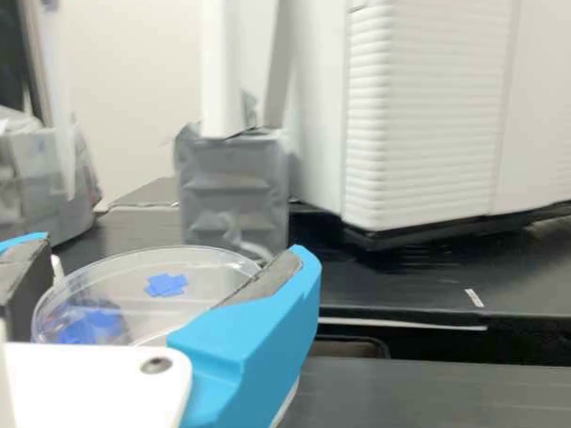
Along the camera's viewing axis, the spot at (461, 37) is 11.9 inches out.
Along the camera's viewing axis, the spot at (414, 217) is 12.9 inches out.
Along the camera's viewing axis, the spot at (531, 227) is 17.5 inches out.
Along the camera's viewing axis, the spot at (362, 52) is 11.8 inches out.
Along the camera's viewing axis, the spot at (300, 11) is 14.4 inches out.
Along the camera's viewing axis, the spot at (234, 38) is 12.7 inches out.
